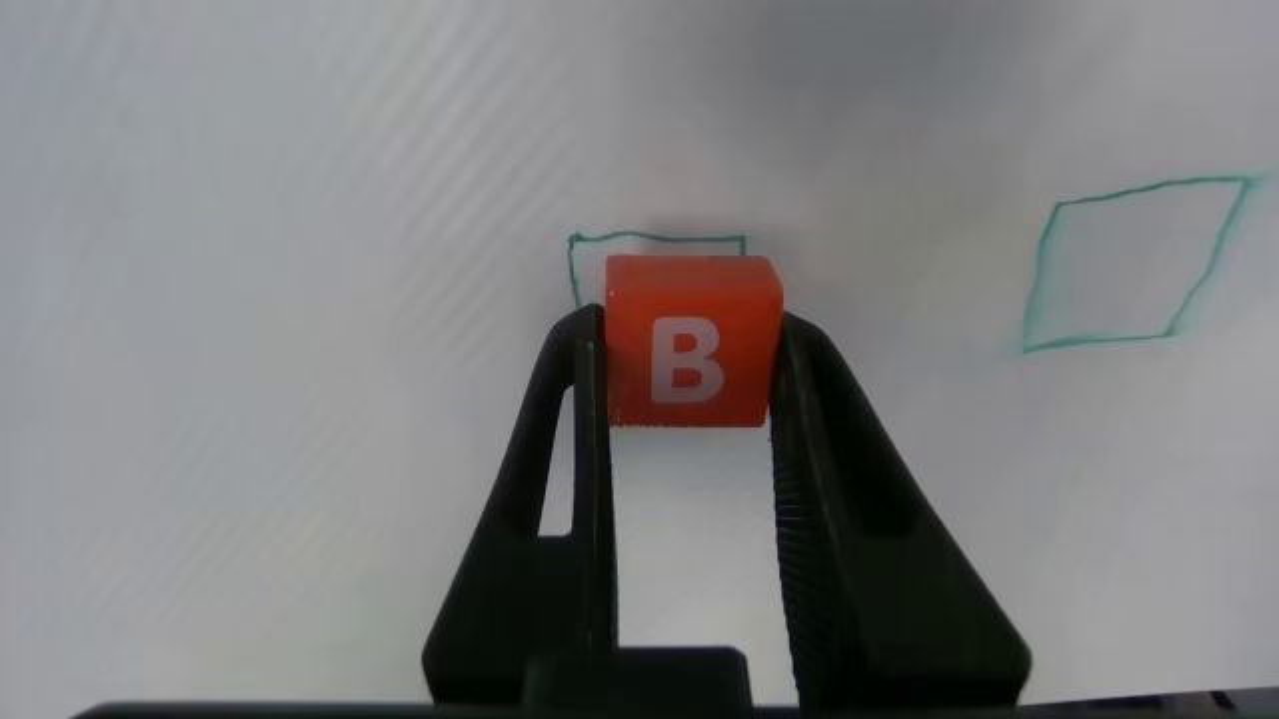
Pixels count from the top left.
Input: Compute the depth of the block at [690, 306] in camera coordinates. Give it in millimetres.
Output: 113 mm
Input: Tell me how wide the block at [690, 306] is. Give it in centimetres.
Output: 3.1 cm
